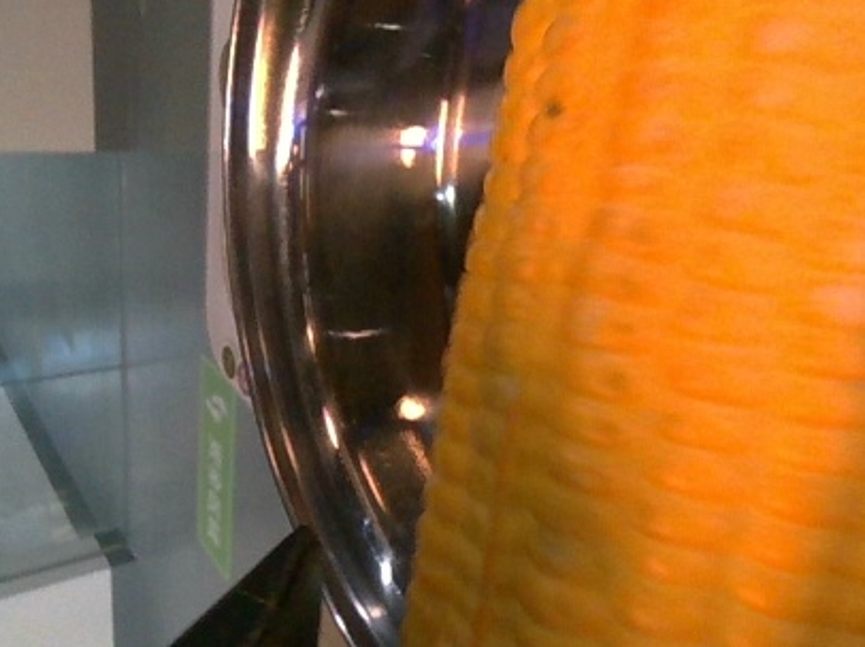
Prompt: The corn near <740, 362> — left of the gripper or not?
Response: No

